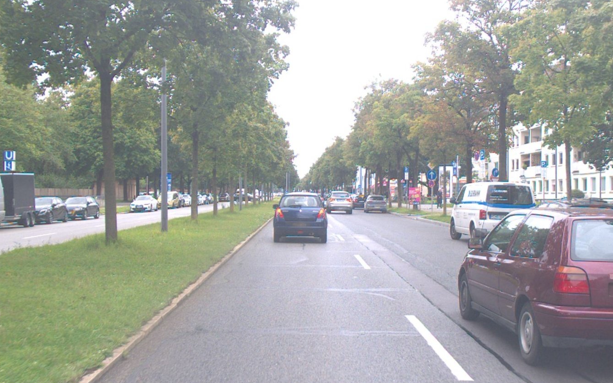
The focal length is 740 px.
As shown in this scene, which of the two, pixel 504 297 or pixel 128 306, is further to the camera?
pixel 128 306

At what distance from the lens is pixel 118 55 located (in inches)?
591

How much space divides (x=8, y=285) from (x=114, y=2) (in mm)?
4816

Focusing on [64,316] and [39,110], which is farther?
[39,110]

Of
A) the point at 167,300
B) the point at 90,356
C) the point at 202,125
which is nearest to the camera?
the point at 90,356

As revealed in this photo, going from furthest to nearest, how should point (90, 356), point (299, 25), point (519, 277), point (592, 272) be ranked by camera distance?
point (299, 25)
point (519, 277)
point (90, 356)
point (592, 272)

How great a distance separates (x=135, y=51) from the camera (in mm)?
15382

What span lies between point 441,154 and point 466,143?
15.8 ft

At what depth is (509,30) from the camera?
22.8 m

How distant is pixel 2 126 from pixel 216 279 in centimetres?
6236

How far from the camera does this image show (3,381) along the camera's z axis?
17.0 ft

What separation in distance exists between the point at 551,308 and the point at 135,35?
10871mm

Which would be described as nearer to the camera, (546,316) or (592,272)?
(592,272)

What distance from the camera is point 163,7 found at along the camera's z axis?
13494 millimetres

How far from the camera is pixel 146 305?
8.62 meters

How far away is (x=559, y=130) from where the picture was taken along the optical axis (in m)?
23.1

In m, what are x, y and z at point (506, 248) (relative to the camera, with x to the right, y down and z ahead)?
(2.16, 0.59, 7.93)

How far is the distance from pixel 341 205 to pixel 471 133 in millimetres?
19940

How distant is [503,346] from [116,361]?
12.7ft

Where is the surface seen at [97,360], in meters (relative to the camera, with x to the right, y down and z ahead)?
(-1.71, 1.32, 6.09)

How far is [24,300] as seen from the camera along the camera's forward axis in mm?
8600

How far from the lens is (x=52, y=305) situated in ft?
27.6

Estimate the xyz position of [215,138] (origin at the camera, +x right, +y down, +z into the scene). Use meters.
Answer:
(-3.66, -2.04, 29.83)
